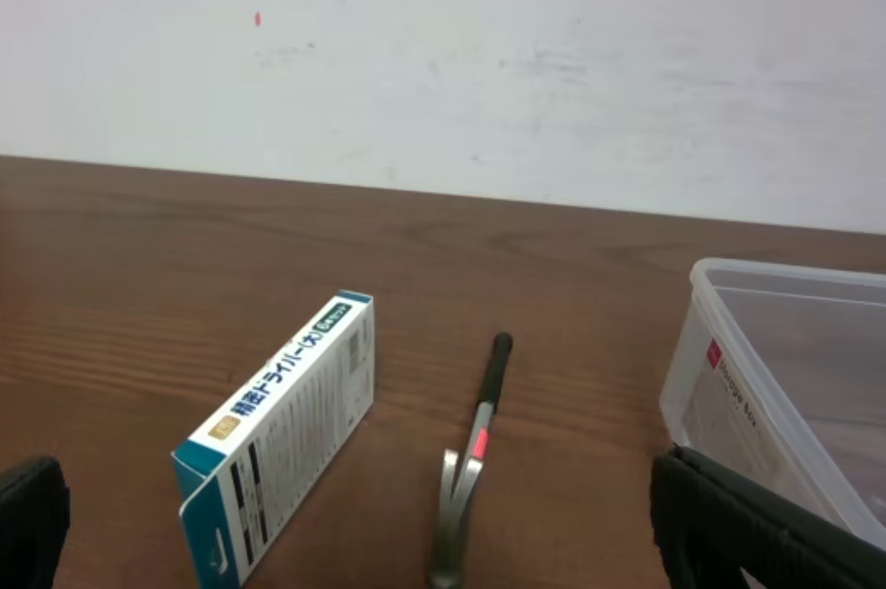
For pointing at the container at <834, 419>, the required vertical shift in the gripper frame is down.
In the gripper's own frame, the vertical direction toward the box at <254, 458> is down.
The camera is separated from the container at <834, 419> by 33.7 centimeters.
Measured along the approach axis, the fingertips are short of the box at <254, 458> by 10.1 centimeters.
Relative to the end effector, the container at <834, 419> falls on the right.
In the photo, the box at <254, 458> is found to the left of the gripper.
